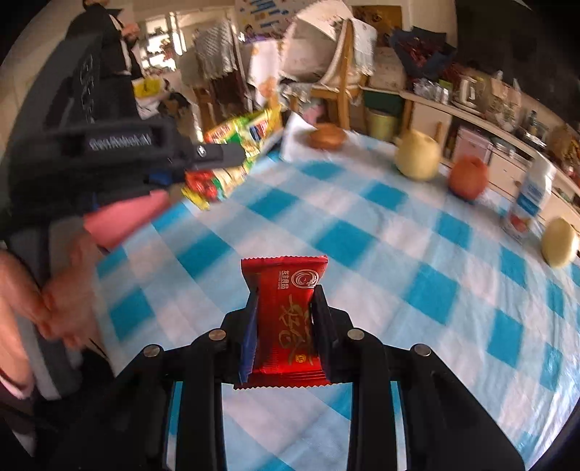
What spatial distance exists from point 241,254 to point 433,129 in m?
1.366

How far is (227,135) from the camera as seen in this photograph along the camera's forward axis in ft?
0.483

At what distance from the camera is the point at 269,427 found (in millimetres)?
117

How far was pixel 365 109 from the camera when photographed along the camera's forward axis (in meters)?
1.332

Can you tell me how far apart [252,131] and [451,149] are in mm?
1409

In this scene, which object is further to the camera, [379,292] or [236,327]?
[379,292]

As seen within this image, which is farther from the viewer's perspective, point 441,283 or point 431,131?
point 431,131

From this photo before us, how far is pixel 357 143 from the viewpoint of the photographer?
0.420 metres

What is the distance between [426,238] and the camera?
0.232 metres

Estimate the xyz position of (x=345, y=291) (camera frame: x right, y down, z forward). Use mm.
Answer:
(54, 50, 196)

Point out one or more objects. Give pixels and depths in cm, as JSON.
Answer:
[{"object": "checked desk", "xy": [363, 225], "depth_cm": 25.6}, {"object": "red wrapper", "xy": [285, 308], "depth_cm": 10.1}]

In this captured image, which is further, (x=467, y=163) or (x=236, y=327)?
(x=467, y=163)

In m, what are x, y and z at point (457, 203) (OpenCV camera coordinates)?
(0.270, -0.054, 0.274)

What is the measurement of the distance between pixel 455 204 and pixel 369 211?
0.157 metres

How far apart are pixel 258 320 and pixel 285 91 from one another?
5.107ft

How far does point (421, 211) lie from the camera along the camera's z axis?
26.6cm

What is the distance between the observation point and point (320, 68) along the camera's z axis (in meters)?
1.079

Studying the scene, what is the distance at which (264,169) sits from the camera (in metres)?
0.364
